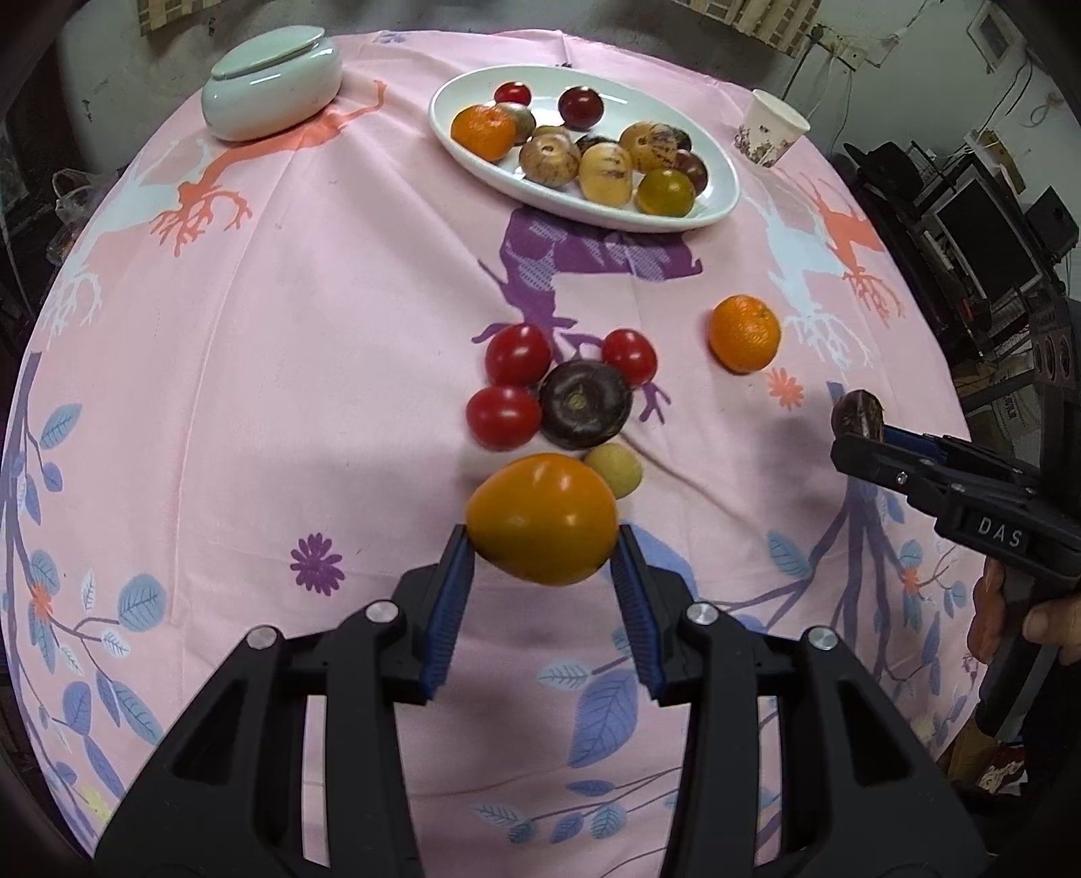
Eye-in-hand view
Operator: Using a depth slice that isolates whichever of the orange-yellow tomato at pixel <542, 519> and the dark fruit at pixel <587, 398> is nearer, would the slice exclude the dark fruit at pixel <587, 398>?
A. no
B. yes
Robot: B
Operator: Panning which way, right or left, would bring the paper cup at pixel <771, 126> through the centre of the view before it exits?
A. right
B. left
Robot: A
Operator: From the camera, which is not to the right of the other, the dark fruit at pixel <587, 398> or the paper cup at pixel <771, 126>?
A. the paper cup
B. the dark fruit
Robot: B
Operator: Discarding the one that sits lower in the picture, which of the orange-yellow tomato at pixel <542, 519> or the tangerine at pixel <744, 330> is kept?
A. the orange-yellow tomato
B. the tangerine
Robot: B
